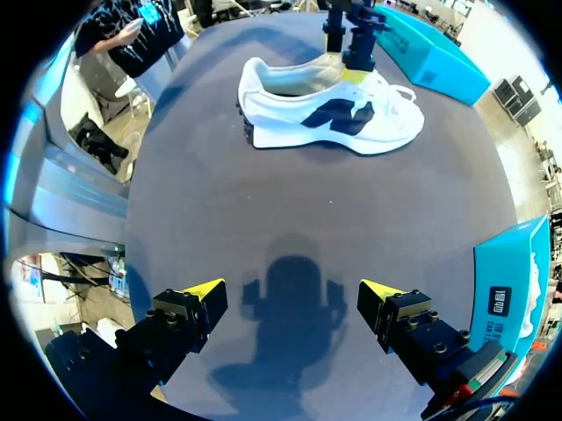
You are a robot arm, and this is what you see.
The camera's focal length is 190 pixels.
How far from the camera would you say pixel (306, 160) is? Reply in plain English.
The z-distance from the camera to pixel (306, 160) is 0.255 m.
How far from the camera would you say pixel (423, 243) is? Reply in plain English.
The z-distance from the camera to pixel (423, 243) is 0.227 m.
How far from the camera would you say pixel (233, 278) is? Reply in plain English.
The z-distance from the camera to pixel (233, 278) is 0.222 m.
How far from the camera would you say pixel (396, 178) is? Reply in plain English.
The z-distance from the camera to pixel (396, 178) is 0.249 m.
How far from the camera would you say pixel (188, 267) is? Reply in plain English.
The z-distance from the camera to pixel (188, 267) is 0.224 m.
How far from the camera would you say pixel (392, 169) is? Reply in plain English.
The z-distance from the camera to pixel (392, 169) is 0.252 m.
